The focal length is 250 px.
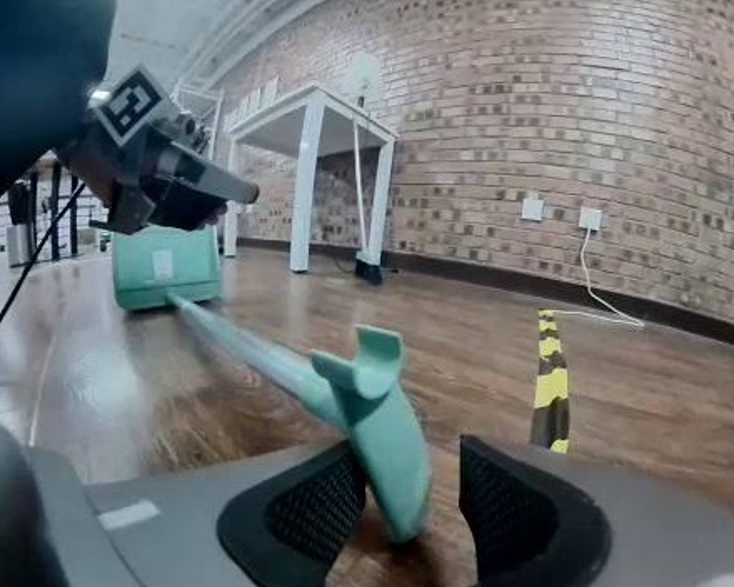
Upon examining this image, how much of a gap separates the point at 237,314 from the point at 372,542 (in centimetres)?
48.0

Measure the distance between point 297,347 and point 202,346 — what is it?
0.142 metres

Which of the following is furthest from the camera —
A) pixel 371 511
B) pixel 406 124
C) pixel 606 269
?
pixel 406 124

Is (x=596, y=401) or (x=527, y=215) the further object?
(x=527, y=215)

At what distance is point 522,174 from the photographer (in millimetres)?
976

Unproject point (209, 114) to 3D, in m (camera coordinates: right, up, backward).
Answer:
(-2.294, 2.538, -3.028)

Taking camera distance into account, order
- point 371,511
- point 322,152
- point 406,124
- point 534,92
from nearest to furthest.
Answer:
point 371,511, point 534,92, point 406,124, point 322,152

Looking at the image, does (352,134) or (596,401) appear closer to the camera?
(596,401)

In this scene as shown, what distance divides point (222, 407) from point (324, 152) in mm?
1718

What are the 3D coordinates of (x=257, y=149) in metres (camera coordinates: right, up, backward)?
(-1.071, 1.380, -2.253)

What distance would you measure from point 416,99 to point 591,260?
125.3 centimetres

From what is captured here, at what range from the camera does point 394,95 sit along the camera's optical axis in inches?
52.25

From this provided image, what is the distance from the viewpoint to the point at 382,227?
1417mm

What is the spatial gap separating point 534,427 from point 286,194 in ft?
7.274

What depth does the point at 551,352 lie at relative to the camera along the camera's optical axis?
0.376m

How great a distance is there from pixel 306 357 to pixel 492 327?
403 millimetres

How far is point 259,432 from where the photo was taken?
18.9cm

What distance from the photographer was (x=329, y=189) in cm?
170.8

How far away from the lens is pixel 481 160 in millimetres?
1085

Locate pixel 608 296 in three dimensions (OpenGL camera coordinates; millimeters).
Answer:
(1016, 11, -792)

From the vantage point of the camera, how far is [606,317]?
2.285 feet

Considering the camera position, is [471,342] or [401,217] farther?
[401,217]

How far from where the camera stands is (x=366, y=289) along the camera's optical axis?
0.819 m
